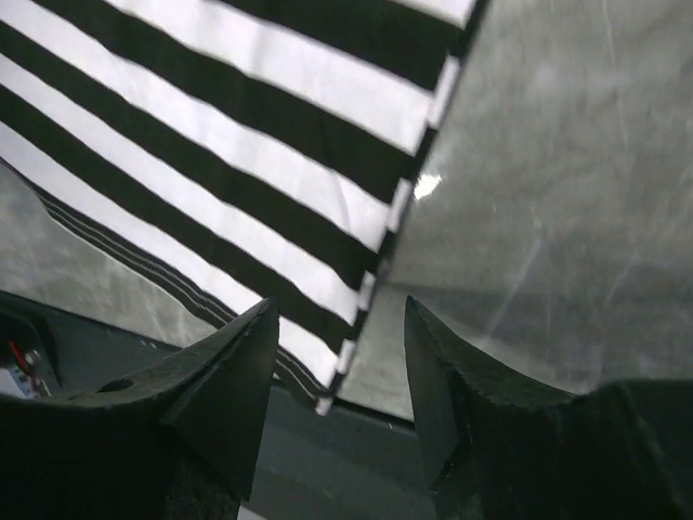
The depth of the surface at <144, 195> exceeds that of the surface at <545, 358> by 8.1 centimeters.
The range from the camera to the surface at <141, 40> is 18.0 centimeters.
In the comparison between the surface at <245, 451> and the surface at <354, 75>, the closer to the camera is the surface at <245, 451>.
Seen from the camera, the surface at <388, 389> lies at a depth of 18.3 centimeters.
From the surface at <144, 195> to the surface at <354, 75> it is 14.0 centimeters.
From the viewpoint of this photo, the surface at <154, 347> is 27.8 centimeters away.
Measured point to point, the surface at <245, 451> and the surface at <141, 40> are 17.2 centimeters apart.
